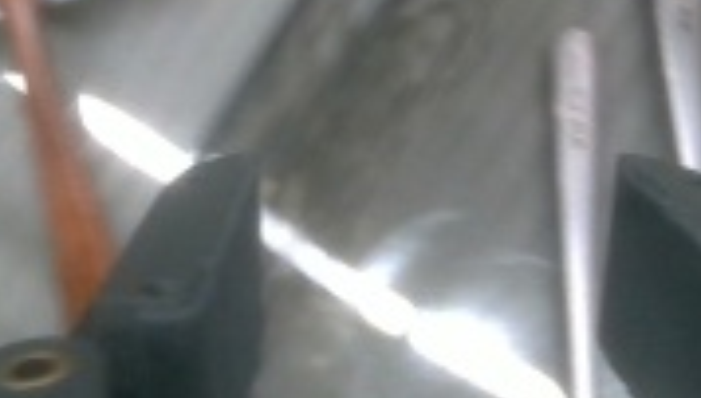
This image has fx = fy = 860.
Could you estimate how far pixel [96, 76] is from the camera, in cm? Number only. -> 24.3
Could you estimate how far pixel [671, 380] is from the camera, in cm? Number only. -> 8.5
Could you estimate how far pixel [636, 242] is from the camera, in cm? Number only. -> 9.3
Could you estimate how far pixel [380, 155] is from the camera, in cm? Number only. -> 22.7
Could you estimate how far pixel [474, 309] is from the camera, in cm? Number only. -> 21.1
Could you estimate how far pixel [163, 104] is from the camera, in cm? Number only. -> 23.9
